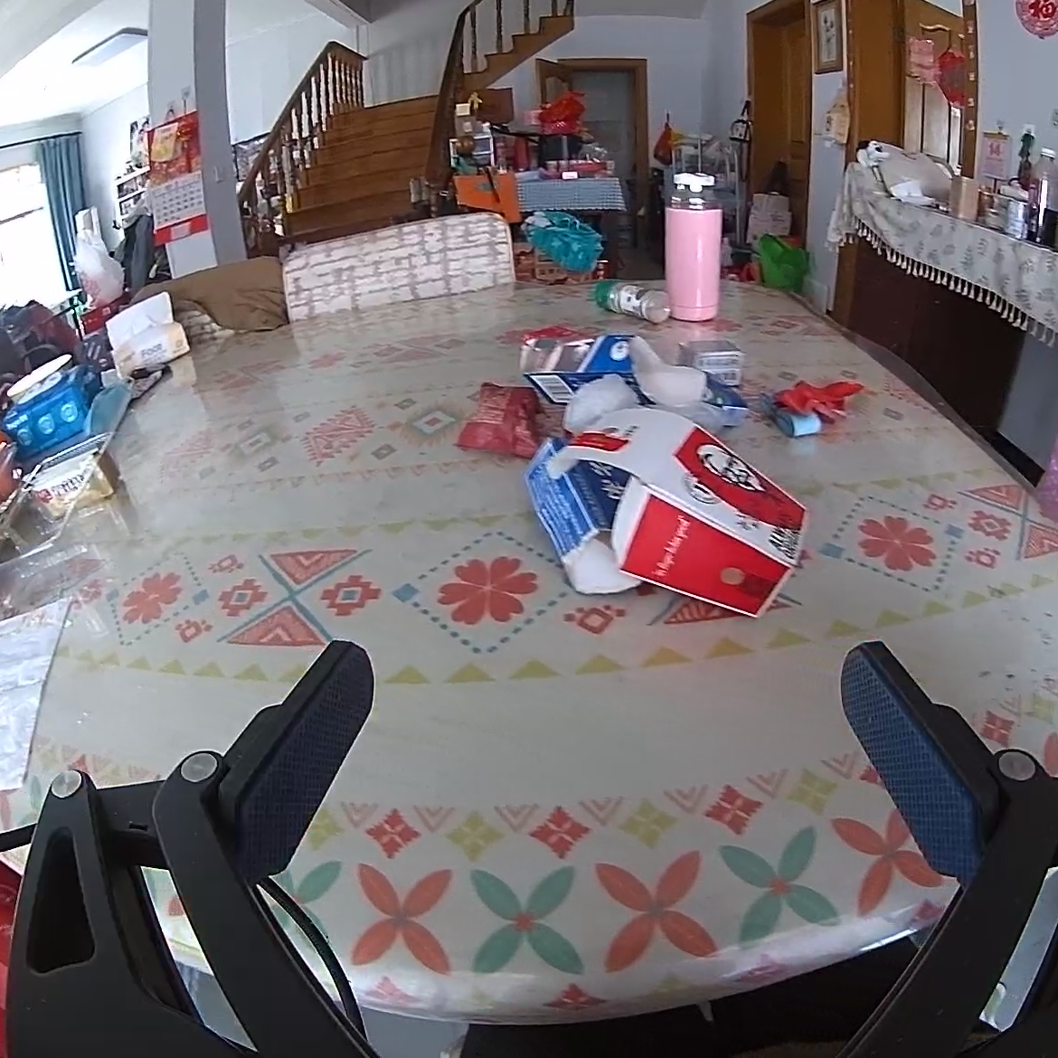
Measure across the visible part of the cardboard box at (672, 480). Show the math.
Actual size ≈ 8.7 cm
Edges: (643, 580), (690, 422)
Size in pixels = sqrt((690 - 643)^2 + (580 - 422)^2) = 165 px
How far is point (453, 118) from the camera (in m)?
2.650
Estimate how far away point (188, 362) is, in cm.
71.9
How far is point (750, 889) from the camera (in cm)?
15.9
